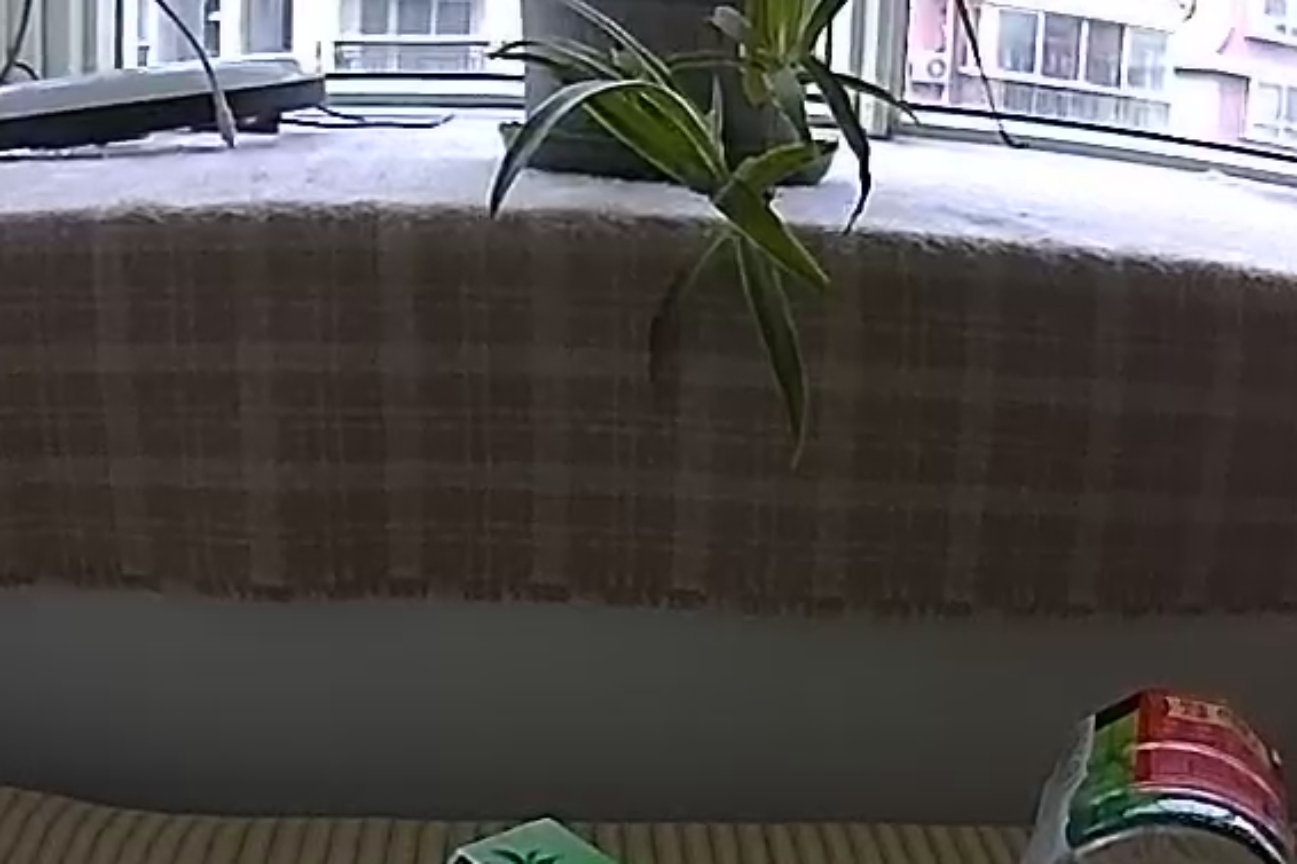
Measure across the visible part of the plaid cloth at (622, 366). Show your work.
True span ≈ 13.7 cm
Endpoints: (616, 604), (627, 185)
Span in pixels = √((627 - 616)² + (604 - 185)²) = 419 px
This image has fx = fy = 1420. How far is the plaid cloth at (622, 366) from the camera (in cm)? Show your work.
Distance from the camera = focal length · true span / span in pixels = 1420 · 13.7 / 419 = 46.4 cm
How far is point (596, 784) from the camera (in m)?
0.490
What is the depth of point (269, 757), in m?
0.487
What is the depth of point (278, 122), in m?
0.686
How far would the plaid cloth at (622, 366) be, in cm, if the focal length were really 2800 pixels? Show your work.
Distance from the camera = focal length · true span / span in pixels = 2800 · 13.7 / 419 = 91.6 cm
